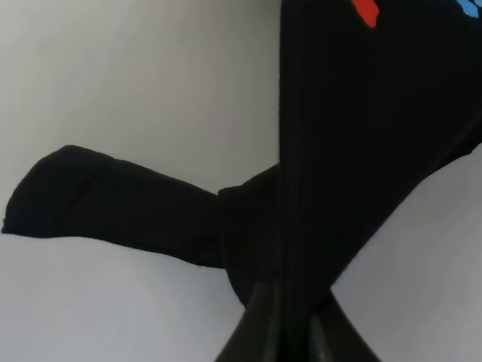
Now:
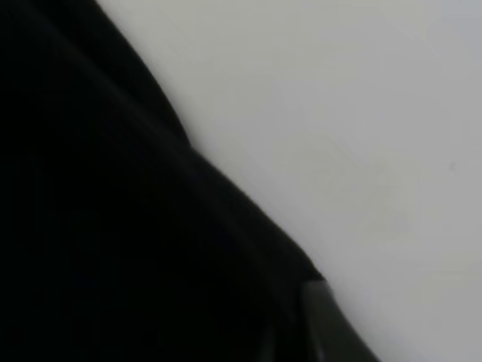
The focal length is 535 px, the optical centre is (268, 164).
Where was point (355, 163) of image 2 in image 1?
out of view
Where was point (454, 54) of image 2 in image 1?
out of view
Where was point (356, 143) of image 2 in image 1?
out of view
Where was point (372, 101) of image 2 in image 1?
out of view
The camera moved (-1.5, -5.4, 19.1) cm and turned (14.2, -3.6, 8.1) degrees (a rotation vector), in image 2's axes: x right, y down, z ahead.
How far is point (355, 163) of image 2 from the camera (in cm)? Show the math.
In image 1: out of view, so can't triangulate
Estimated depth ≈ 15.3 cm
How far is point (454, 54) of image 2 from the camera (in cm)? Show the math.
In image 1: out of view, so can't triangulate
Estimated depth ≈ 16.3 cm
